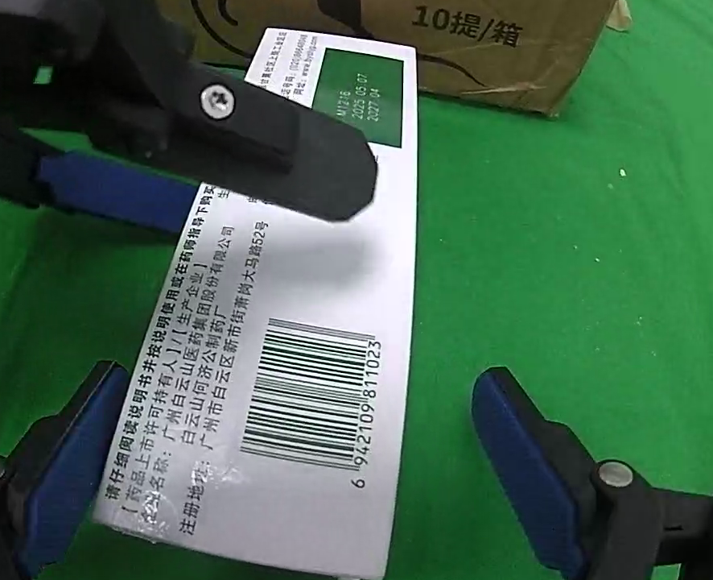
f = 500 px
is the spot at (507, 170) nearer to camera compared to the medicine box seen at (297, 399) No.
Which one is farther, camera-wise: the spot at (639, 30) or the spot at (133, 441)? spot at (639, 30)
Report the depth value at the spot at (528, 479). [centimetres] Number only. 9.1
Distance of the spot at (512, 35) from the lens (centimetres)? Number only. 18.1
